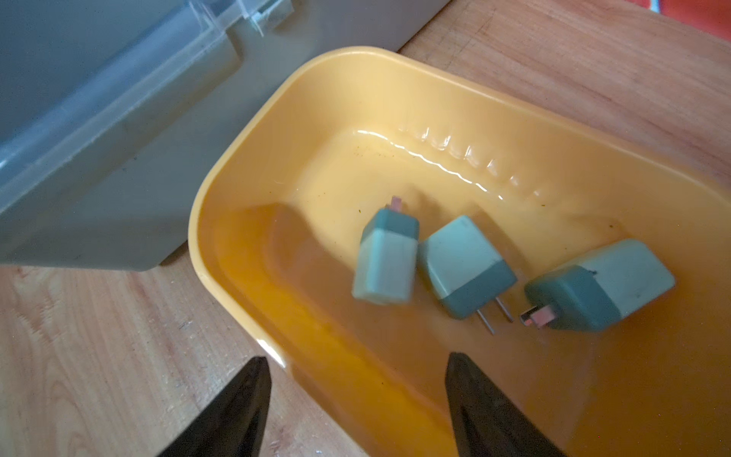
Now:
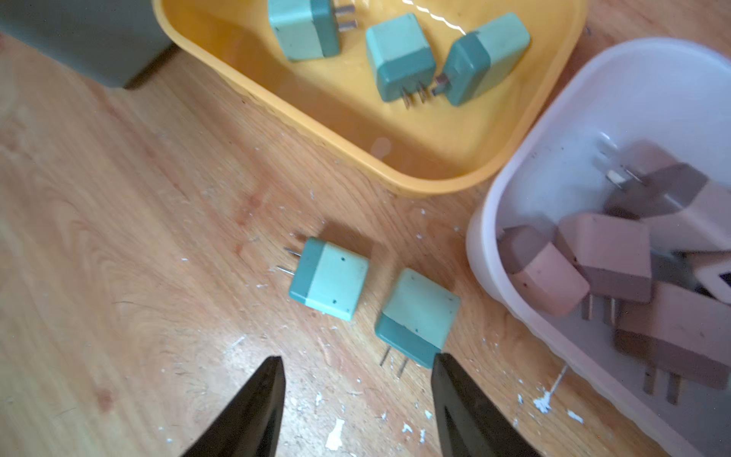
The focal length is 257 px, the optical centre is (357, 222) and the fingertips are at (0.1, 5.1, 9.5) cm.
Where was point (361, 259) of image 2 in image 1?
out of view
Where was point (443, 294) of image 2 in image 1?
out of view
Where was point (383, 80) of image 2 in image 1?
[453, 308]
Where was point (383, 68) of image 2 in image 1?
[450, 298]
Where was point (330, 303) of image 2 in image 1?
out of view
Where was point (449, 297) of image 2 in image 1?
out of view
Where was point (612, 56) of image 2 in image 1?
out of view
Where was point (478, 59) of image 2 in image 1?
[603, 314]
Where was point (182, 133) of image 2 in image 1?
[208, 325]
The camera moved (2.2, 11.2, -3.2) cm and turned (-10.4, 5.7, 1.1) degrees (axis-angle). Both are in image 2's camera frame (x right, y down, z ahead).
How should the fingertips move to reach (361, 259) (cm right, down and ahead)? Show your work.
Same point in image 1: out of view, so can't triangulate
Depth by eye ≈ 16.9 cm
Right of the camera = (x − centre x) × depth / focal length = (361 − 357) × 16.9 / 257 = 0.3 cm
Down from the camera = (y − centre y) × depth / focal length = (259 − 222) × 16.9 / 257 = 2.4 cm
From the fingertips = (right, down, depth) − fingertips = (0.3, 2.4, 16.9) − (0.1, 5.1, 9.5) = (0.2, -2.7, 7.4) cm
Between the fingers? no
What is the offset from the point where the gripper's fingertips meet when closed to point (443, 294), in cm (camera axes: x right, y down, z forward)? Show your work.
Same point in image 1: out of view, so can't triangulate
Depth by eye ≈ 16.1 cm
Right of the camera ≈ 5.4 cm
Down from the camera ≈ 4.2 cm
From the fingertips = (right, down, depth) − fingertips = (5.4, 4.2, 16.1) − (0.1, 5.1, 9.5) = (5.3, -0.9, 6.6) cm
Between the fingers? no
